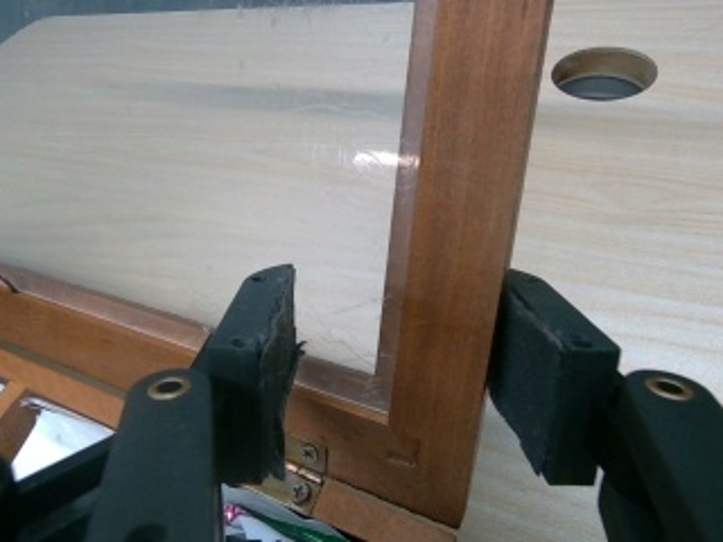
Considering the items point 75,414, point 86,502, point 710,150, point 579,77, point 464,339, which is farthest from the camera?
point 579,77

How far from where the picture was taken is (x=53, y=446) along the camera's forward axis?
0.444ft

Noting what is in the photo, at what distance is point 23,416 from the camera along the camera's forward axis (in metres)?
0.139

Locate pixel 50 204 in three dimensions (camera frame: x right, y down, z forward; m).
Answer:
(-0.185, -0.040, 0.285)

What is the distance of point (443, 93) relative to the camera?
0.248 ft

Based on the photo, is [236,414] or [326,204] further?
[326,204]

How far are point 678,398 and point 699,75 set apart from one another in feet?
0.807

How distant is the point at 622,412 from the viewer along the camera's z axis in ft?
0.217

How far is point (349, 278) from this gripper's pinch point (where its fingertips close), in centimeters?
9.6

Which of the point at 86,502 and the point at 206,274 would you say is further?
the point at 206,274

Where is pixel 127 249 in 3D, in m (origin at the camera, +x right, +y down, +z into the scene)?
(-0.120, -0.011, 0.247)

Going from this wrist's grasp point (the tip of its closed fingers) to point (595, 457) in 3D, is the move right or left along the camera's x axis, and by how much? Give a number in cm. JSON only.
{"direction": "right", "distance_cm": 2.8}

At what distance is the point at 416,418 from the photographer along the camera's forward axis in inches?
3.33

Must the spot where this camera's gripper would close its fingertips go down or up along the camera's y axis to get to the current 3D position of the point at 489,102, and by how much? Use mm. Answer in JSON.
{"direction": "up", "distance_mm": 32}

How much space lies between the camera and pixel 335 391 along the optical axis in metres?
0.092

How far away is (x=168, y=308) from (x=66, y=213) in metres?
0.115

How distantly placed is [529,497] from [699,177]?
15.1 centimetres

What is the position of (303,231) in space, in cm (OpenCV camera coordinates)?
(-2.7, -1.9, 23.0)

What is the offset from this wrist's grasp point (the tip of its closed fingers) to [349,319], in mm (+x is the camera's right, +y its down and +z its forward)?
(-11, 13, 82)

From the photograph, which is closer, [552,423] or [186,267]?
[552,423]

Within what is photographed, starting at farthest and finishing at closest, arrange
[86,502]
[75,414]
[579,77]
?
1. [579,77]
2. [75,414]
3. [86,502]

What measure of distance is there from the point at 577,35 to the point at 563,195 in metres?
0.133

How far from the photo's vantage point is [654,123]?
230 mm

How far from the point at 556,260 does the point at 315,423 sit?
13.8 cm

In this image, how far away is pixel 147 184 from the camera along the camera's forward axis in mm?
279

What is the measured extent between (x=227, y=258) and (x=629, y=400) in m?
0.192

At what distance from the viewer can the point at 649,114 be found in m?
0.234
